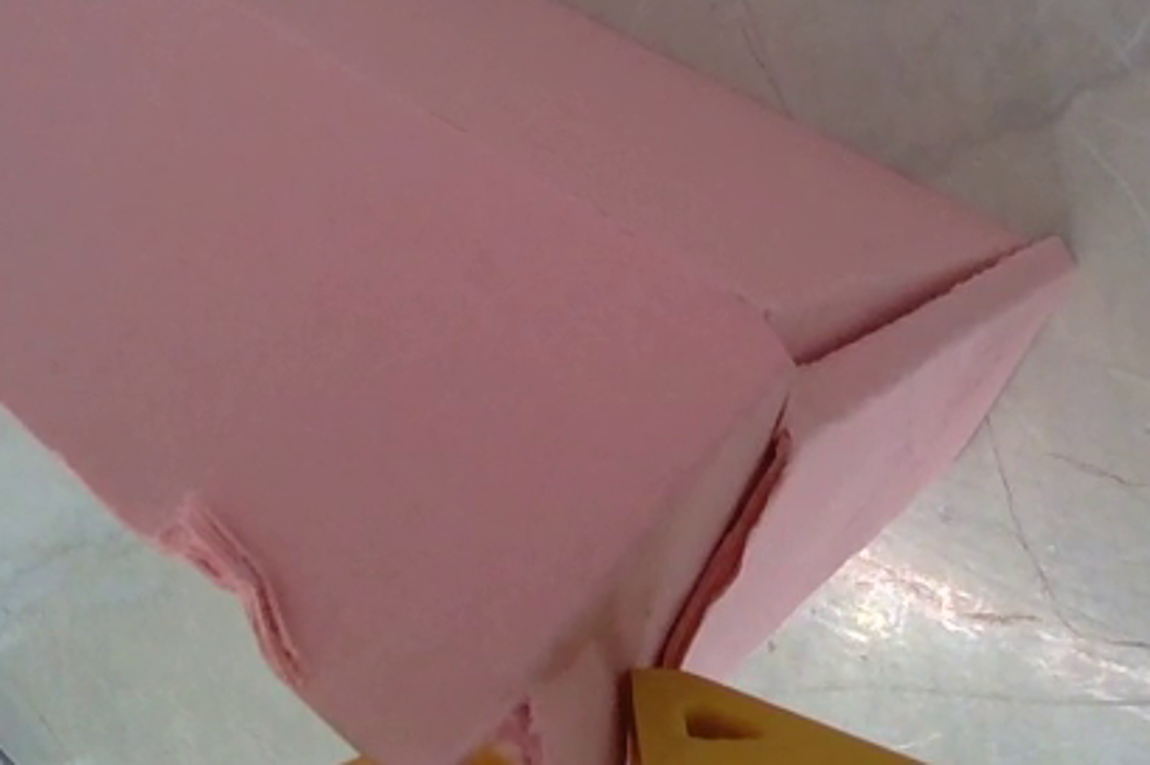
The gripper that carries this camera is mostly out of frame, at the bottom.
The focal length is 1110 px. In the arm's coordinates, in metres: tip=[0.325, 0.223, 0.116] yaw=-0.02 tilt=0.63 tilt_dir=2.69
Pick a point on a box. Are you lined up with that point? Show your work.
Box: pixel (327, 262)
Where the gripper would land if lowered straight down: (755, 610)
Offset right in the picture ≈ -0.023 m
Offset up in the picture ≈ 0.040 m
Picture right, in the arm's axes = (cos(yaw), sin(yaw)) = (cos(-0.02), sin(-0.02)) = (1.000, -0.020)
Picture up, in the arm's axes = (-sin(yaw), cos(yaw)) = (0.020, 1.000)
Move = offset right * picture right + offset up * picture up = -0.023 * (1.000, -0.020) + 0.040 * (0.020, 1.000) = (-0.022, 0.040) m
New position = tip + move = (0.325, 0.223) + (-0.022, 0.040) = (0.303, 0.263) m
Distance to move = sqrt((-0.022)^2 + 0.040^2) = 0.046 m
Lined up (within 0.02 m)? 0.046 >= 0.02, so no
